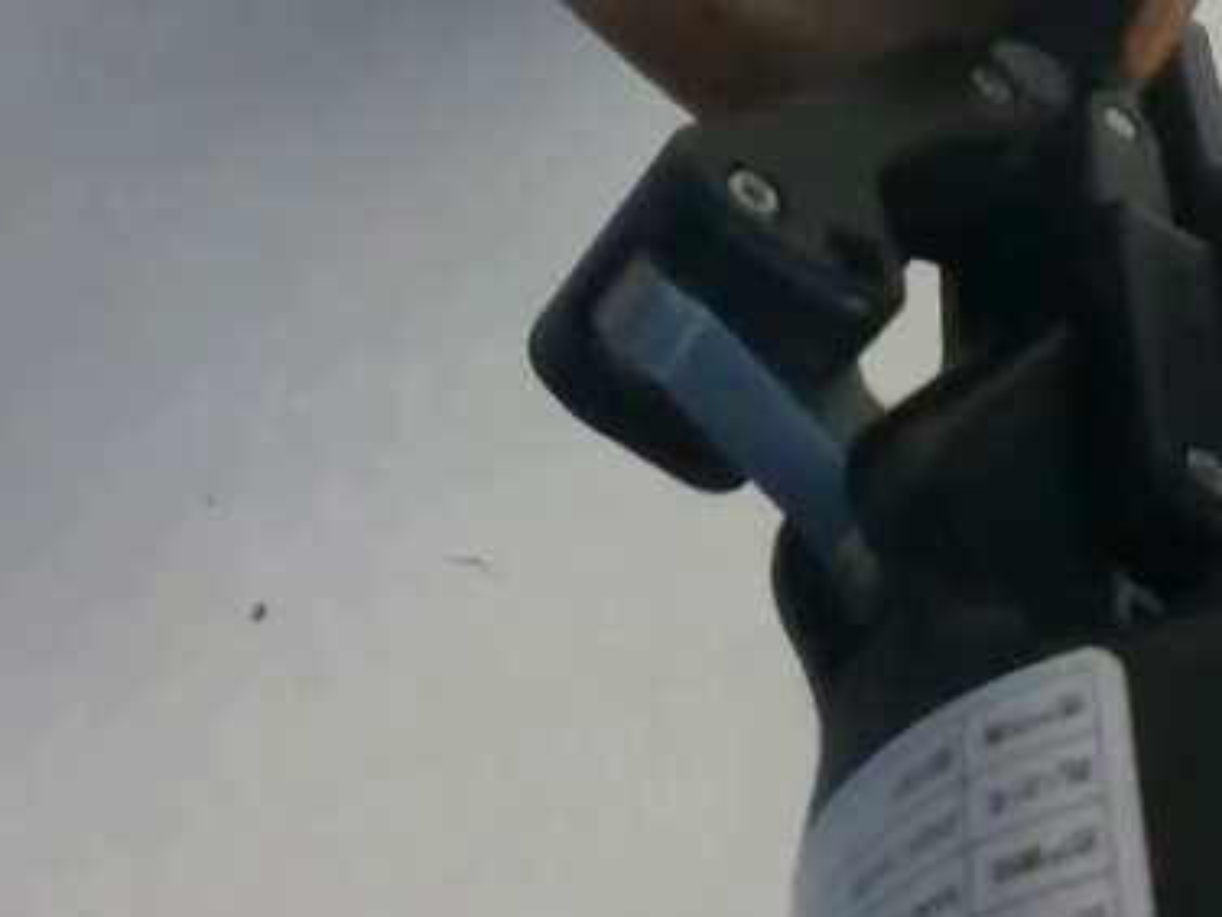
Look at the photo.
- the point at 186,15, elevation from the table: 0.0 centimeters.
